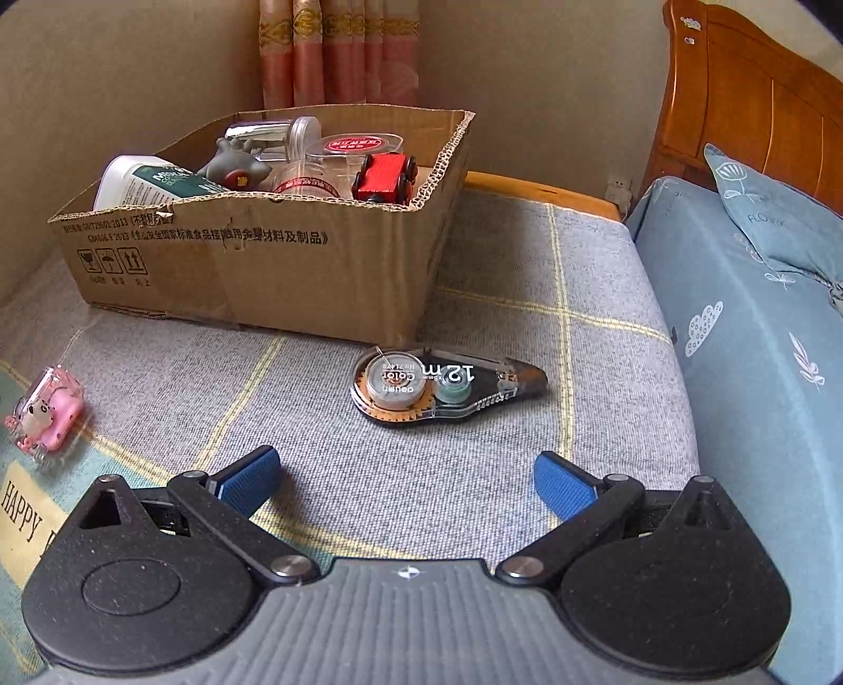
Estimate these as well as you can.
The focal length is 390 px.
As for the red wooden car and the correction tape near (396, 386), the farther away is the red wooden car.
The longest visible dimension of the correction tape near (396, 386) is nine centimetres.
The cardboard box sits sixteen centimetres from the camera.
